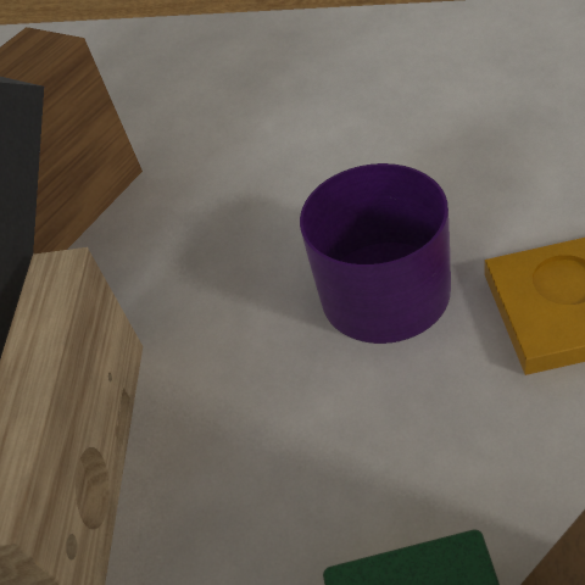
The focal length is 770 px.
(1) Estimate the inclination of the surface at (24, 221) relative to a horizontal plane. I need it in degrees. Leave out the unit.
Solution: 90
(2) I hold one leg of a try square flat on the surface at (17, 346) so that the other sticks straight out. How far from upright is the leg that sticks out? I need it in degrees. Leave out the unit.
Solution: 0
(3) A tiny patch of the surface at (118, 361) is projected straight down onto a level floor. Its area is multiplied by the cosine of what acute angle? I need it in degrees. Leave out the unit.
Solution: 90
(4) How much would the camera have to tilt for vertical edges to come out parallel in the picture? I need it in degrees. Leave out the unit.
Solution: 47
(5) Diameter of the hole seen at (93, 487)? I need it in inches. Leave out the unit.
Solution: 1.3
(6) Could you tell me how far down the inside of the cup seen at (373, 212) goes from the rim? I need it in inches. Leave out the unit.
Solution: 2.1
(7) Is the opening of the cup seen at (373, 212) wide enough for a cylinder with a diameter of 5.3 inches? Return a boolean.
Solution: false
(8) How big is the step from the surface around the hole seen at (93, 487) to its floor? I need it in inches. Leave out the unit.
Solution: 0.4
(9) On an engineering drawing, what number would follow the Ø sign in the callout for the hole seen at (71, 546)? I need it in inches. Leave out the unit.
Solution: 0.4
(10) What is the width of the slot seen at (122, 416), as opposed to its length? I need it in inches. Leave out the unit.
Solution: 0.4
